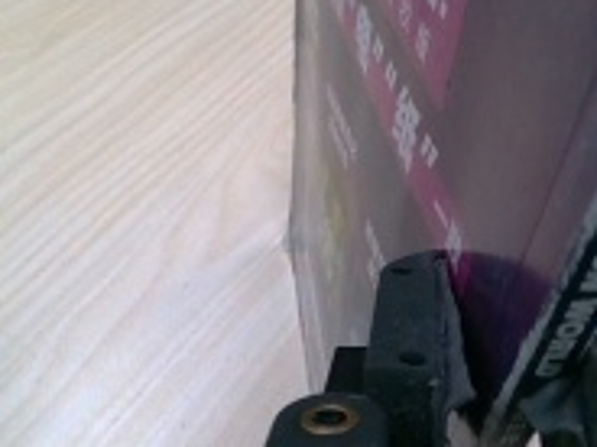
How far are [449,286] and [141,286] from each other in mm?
243

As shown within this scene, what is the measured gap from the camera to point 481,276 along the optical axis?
86 mm

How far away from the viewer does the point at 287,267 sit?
330 mm

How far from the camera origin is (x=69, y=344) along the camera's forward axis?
1.002ft

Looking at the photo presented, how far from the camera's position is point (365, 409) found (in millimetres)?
74

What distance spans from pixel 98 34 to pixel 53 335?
0.21 metres

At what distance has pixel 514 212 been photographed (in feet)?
0.25

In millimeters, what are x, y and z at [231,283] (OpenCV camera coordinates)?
(-28, 27, 325)

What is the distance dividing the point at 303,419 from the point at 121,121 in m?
0.34

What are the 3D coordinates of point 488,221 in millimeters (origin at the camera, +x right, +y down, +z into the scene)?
(23, 0, 83)

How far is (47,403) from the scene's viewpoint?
0.29 meters

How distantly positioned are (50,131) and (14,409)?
0.519 ft

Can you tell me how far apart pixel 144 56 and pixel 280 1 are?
98mm

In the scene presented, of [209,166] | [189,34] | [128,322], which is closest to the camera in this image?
[128,322]

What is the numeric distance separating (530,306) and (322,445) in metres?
0.03

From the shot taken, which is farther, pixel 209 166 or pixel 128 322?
pixel 209 166

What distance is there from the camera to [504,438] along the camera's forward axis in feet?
0.28

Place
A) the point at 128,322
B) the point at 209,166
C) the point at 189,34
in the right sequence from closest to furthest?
1. the point at 128,322
2. the point at 209,166
3. the point at 189,34

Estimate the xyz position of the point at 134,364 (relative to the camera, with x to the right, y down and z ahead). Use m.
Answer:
(-0.065, 0.058, 0.298)

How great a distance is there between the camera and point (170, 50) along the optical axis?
43.8 cm

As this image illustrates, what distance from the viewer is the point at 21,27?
1.475 feet
